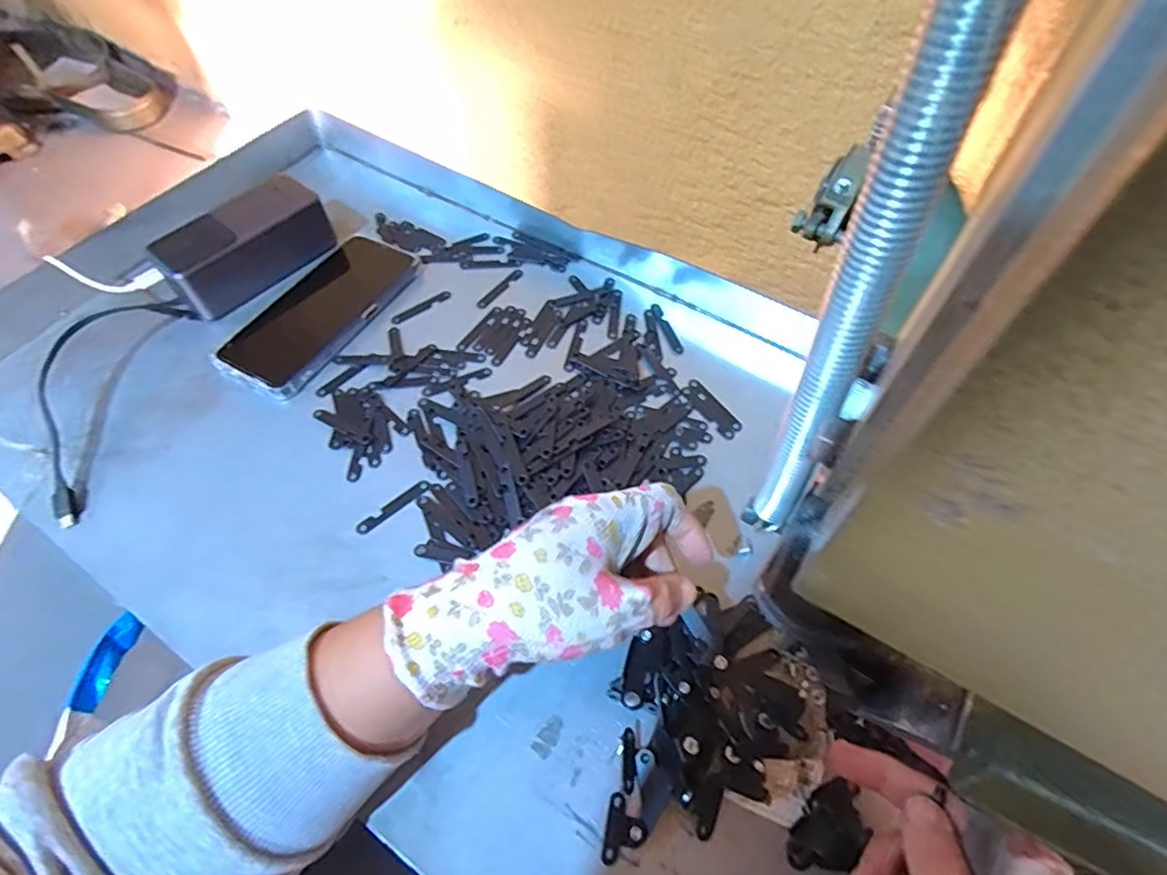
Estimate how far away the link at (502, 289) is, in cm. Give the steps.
Edges: (478, 307), (521, 270)
True size ≈ 4.7 cm
Size in pixels = sqrt((521 - 478)^2 + (307 - 270)^2) = 57 px
Focal length ≈ 610 px
Distance from the camera = focal length * true size / size in pixels = 610 * 4.7 / 57 = 50.3 cm
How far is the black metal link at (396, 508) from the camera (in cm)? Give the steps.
Edges: (357, 532), (429, 482)
True size ≈ 5.6 cm
Size in pixels = sqrt((429 - 357)^2 + (532 - 482)^2) = 88 px
Distance from the camera = focal length * true size / size in pixels = 610 * 5.6 / 88 = 38.8 cm
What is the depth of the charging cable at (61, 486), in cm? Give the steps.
Edges: (188, 307), (59, 525)
True size ≈ 17.9 cm
Size in pixels = sqrt((188 - 59)^2 + (525 - 307)^2) = 253 px
Distance from the camera = focal length * true size / size in pixels = 610 * 17.9 / 253 = 43.2 cm
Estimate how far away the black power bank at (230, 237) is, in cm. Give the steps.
Edges: (172, 286), (319, 198)
True size ≈ 14.0 cm
Size in pixels = sqrt((319 - 172)^2 + (286 - 198)^2) = 171 px
Distance from the camera = focal length * true size / size in pixels = 610 * 14.0 / 171 = 49.9 cm
